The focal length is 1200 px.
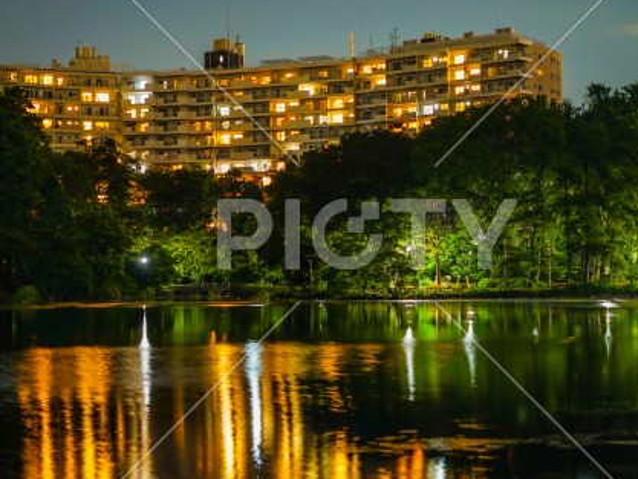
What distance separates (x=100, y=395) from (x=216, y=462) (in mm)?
9253

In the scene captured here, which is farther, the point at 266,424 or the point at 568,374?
the point at 568,374

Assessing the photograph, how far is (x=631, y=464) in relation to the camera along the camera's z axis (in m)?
17.3

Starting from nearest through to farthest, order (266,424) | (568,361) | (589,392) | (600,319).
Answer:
(266,424) < (589,392) < (568,361) < (600,319)

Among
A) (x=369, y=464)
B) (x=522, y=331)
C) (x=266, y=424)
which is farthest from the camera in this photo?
(x=522, y=331)

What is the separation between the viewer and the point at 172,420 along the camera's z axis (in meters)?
22.4

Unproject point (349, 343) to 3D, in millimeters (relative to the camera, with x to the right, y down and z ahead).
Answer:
(1064, 3613, 41567)

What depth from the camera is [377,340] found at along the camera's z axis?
42934mm

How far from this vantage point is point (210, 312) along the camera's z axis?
6870 cm

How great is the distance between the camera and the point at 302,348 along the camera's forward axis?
39.5 metres

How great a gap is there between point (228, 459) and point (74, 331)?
33.7m

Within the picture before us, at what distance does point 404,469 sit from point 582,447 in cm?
333

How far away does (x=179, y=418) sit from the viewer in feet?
74.0

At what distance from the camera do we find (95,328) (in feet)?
173

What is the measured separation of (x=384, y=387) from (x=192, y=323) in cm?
3035

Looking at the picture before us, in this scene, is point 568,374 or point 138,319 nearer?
point 568,374

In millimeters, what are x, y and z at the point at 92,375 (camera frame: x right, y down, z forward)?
(-5780, 3480, 30865)

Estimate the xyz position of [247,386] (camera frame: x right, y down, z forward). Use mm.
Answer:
(-1653, 3384, 27680)

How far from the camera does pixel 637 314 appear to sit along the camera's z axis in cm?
5939

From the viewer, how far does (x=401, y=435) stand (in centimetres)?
2021

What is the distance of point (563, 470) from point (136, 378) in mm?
15284

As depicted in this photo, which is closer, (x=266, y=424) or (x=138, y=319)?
(x=266, y=424)

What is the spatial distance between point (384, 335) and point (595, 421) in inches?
951
